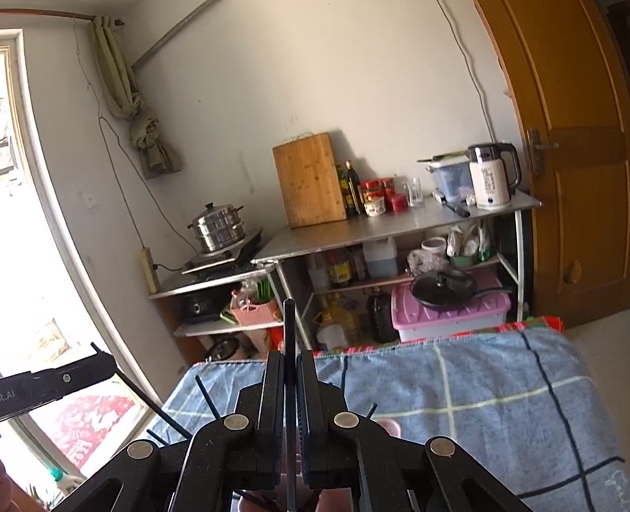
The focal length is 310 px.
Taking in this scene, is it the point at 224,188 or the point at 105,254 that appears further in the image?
the point at 224,188

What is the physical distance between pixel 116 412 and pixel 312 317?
148.2cm

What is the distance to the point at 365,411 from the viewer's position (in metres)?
0.41

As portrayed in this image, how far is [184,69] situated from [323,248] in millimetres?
1339

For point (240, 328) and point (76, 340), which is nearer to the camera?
point (240, 328)

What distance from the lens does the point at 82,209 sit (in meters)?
1.13

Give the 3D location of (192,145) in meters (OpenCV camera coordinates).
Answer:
(-0.692, -0.655, 1.610)

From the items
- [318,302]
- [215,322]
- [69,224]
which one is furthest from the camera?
[318,302]

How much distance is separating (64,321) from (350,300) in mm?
3446

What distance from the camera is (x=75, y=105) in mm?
1071

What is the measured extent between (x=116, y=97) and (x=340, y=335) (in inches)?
70.45

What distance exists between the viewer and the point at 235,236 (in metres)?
1.45

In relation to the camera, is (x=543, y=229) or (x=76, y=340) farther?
(x=76, y=340)

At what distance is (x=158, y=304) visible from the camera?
148.3cm

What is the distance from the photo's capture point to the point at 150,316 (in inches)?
55.82

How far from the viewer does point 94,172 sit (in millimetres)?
1200

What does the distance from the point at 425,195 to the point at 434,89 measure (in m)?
0.54

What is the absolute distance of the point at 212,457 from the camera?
58mm

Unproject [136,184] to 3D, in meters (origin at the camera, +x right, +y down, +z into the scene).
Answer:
(-0.958, -0.409, 1.453)

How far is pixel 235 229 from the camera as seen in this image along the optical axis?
4.774ft

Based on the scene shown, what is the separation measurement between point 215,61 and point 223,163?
61.7cm

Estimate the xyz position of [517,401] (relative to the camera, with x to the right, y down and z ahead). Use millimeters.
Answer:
(289, 190, 327)

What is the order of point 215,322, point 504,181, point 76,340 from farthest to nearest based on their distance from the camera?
point 76,340 > point 215,322 > point 504,181
